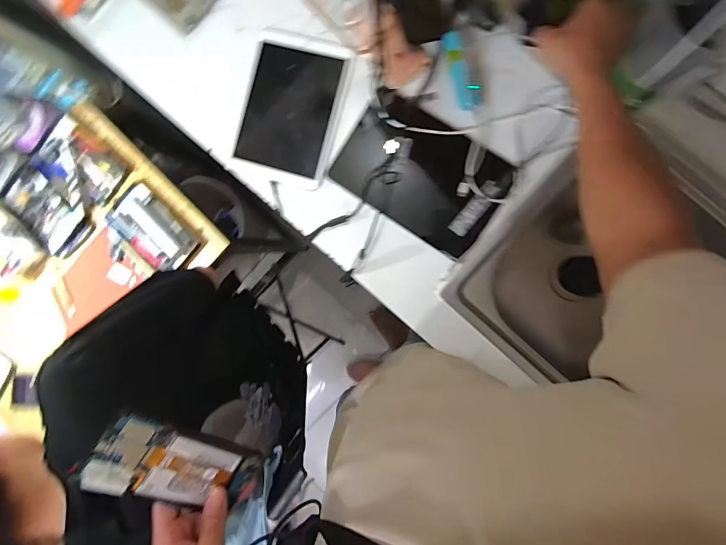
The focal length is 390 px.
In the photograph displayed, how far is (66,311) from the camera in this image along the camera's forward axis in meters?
0.817

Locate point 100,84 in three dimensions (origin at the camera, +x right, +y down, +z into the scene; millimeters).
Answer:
(-571, -410, 849)

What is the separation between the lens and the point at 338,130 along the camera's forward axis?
0.665 m

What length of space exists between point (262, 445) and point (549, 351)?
559 millimetres

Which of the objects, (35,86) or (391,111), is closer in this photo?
(391,111)

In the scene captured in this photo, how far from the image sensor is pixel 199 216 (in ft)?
2.643

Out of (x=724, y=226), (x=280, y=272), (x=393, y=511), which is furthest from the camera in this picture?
(x=280, y=272)

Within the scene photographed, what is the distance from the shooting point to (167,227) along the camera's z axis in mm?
793

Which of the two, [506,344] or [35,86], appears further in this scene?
[35,86]

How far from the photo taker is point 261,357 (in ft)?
2.538

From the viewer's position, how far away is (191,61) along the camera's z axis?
2.259 feet

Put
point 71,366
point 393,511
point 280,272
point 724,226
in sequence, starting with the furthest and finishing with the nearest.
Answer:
point 280,272
point 724,226
point 71,366
point 393,511

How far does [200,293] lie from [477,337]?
495mm

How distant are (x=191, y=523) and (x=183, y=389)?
296mm

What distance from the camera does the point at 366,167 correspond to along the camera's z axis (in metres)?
0.673

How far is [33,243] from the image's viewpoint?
0.798 metres

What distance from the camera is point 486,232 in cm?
65.9

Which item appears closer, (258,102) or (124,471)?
(124,471)

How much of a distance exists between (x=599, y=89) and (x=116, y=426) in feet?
1.942

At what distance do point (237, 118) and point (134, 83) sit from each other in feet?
0.679

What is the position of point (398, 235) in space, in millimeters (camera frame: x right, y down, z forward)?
(61, -64, 672)

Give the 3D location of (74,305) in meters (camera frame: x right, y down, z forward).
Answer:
(-0.600, 0.067, 0.819)

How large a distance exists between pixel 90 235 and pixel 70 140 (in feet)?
0.641
